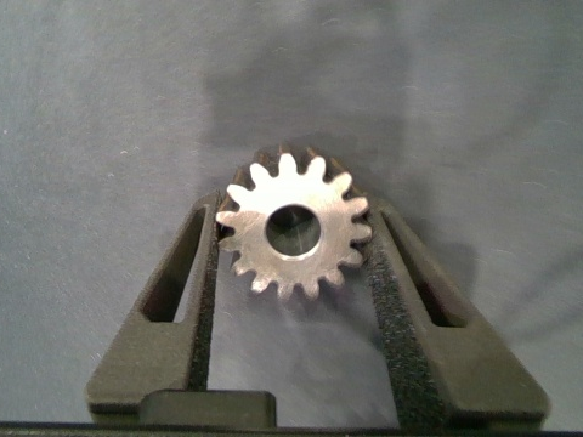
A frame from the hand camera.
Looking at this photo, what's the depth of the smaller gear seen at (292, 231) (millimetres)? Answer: around 124 millimetres
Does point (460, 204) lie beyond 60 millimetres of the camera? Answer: yes
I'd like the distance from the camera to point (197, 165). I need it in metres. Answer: around 0.128 metres
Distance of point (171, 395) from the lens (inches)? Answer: around 2.4 inches
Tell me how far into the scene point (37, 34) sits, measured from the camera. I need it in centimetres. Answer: around 11.6 centimetres
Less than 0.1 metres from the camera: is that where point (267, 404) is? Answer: yes
